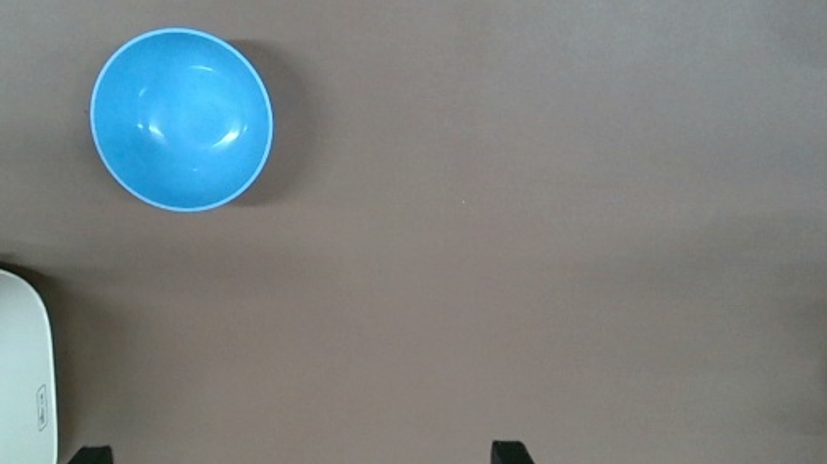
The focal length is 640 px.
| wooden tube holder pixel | not in the image |
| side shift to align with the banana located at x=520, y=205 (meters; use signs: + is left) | no banana in view |
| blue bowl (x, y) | x=182, y=120 |
